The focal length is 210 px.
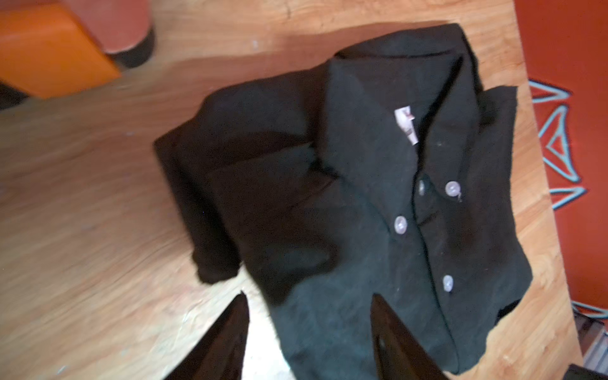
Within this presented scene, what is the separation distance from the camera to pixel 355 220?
117 mm

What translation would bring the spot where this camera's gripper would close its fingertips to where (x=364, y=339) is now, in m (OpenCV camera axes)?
(0.036, 0.039, 0.037)

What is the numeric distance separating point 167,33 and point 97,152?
2.88 inches

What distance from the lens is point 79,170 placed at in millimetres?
108

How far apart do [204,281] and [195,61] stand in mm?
119

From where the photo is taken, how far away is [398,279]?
0.499ft

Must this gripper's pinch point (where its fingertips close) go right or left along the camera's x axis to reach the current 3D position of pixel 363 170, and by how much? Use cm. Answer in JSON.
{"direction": "right", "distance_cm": 3.3}

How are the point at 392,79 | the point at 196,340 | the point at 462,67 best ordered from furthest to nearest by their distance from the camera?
the point at 462,67
the point at 392,79
the point at 196,340

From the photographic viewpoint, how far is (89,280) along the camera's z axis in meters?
0.110

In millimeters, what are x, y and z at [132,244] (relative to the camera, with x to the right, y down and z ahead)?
(-96, 31, 117)

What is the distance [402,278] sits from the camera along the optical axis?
15.4cm

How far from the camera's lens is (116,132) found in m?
0.114

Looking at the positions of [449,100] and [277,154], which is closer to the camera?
[277,154]

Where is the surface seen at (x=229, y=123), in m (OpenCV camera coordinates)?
(-0.040, -0.029, 0.110)

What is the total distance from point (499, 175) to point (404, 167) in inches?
4.92

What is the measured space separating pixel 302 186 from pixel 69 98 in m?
0.125

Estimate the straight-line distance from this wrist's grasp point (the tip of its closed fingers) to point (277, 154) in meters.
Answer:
0.067

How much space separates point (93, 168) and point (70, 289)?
2.29 inches

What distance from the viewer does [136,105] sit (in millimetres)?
117

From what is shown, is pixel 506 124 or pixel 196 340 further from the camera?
pixel 506 124

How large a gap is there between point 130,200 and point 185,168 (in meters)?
0.043

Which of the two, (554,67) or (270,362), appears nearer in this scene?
(270,362)

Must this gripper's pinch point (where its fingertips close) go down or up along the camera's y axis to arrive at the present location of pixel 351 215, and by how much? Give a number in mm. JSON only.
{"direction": "up", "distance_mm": 35}

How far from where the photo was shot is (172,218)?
124mm

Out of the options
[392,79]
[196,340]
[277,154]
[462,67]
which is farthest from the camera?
[462,67]

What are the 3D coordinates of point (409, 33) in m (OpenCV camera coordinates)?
(0.082, -0.113, 0.170)

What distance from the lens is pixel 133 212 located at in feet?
0.384
